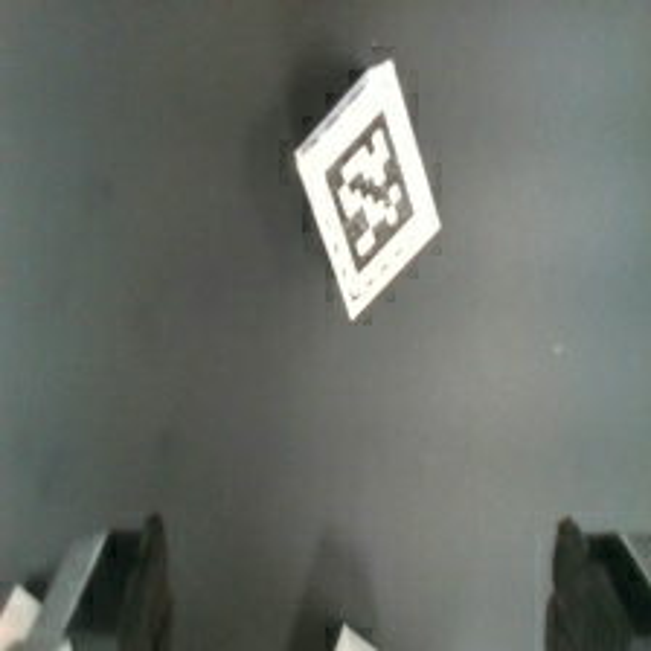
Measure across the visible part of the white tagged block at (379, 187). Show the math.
Actual size ≈ 3.2 cm
Edge pixels: (313, 207), (421, 175)
Size in the image = √((421 - 313)² + (207 - 175)²) = 113 px
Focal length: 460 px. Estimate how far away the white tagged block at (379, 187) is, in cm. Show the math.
Distance = focal length · actual size / size in the image = 460 · 3.2 / 113 = 13.0 cm
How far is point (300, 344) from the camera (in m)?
0.168
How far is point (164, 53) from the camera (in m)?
0.149
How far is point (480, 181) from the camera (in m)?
0.166
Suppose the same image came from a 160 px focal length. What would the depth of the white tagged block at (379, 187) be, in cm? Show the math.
Distance = focal length · actual size / size in the image = 160 · 3.2 / 113 = 4.5 cm
